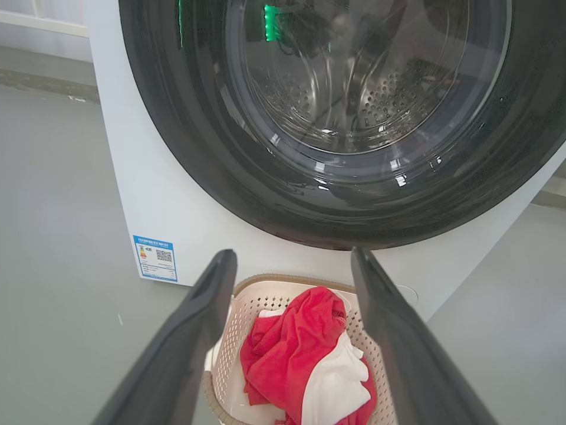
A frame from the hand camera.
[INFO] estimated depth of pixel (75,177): 28 in.
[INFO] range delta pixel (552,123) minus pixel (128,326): -7 in.
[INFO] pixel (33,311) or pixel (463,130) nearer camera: Pixel (463,130).
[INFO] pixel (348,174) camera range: 16 in.
